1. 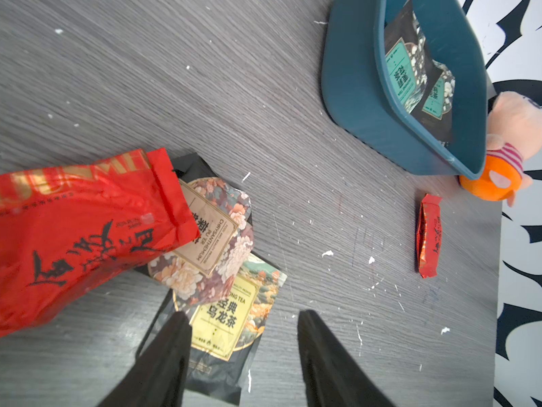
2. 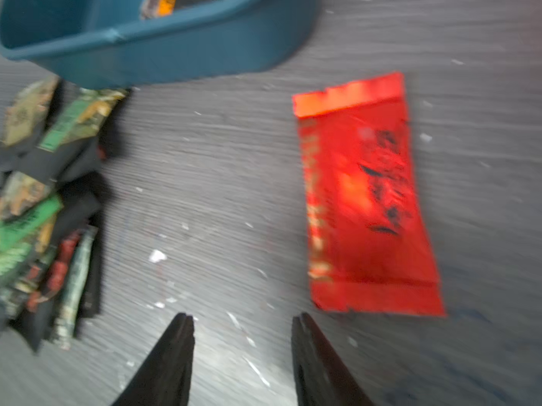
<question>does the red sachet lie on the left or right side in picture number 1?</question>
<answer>left</answer>
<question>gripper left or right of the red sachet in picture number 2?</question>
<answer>left</answer>
